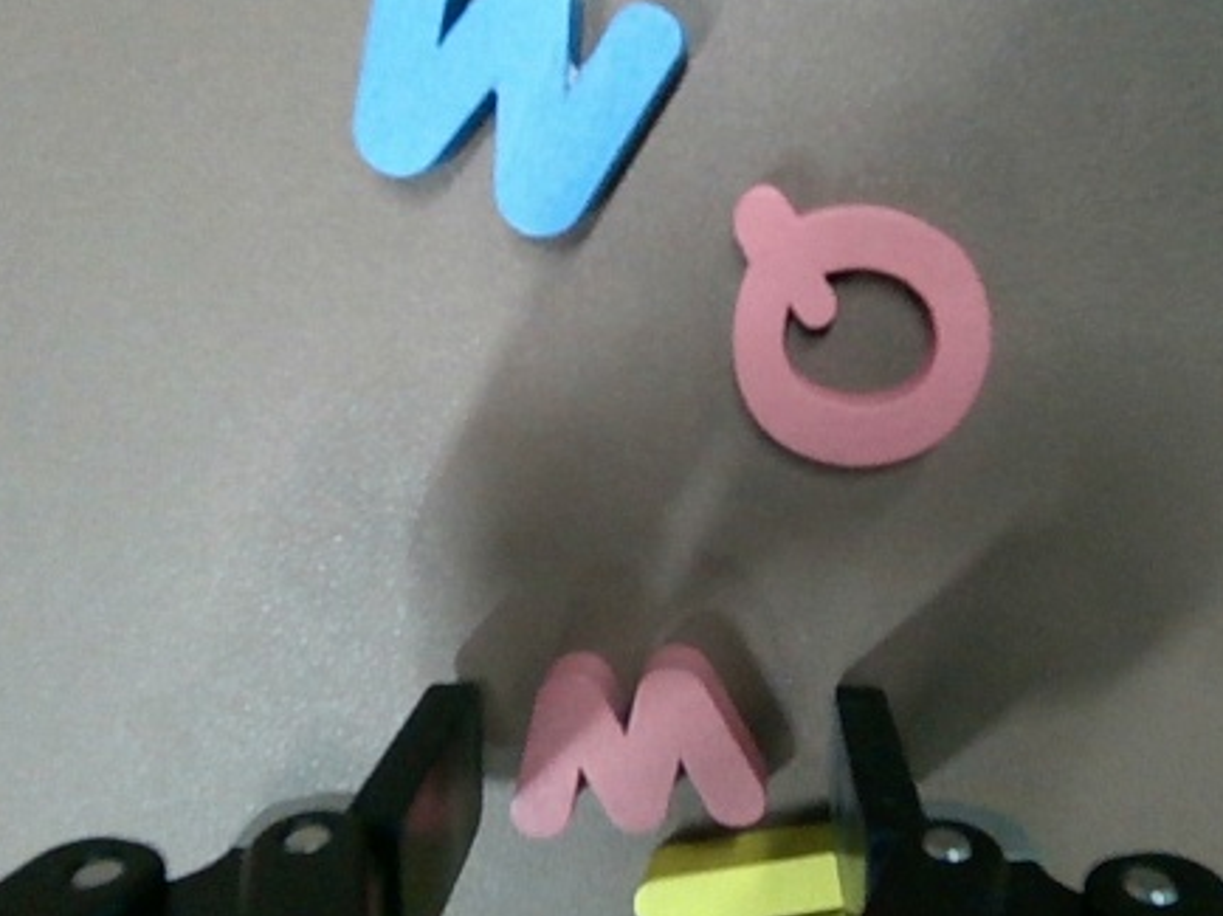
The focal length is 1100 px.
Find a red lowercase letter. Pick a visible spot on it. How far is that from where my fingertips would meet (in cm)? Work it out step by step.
Where the fingertips would meet: pixel (653, 777), depth ≈ 16.4 cm
Red lowercase letter: pixel (632, 742), depth ≈ 14.8 cm
Ahead = object depth − fingertip depth = 14.8 − 16.4 = -1.6 cm
Right of the fingertips ≈ -0.2 cm
Down from the fingertips ≈ -1.1 cm
Straight-line distance = √(ahead² + right² + down²) = √((-1.6)² + (-0.2)² + (-1.1)²) = 2.0 cm
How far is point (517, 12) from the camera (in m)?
0.131
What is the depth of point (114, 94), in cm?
14.4
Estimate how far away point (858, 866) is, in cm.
12.9
